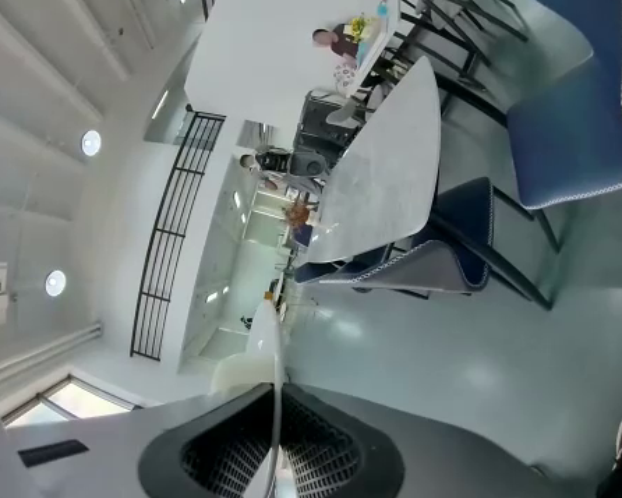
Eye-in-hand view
**Question:** For my depth test, please say which of the spot at pixel <253, 246> and the spot at pixel <170, 321> is the farther object.
**Answer:** The spot at pixel <253, 246>

**Question:** How big is the depth gap between the spot at pixel <108, 155> and the spot at pixel <120, 402>?
**Answer:** Roughly 127 cm

**Question:** The spot at pixel <149, 126> vs the spot at pixel <232, 268>, which is nearer the lens?
**Answer:** The spot at pixel <149, 126>

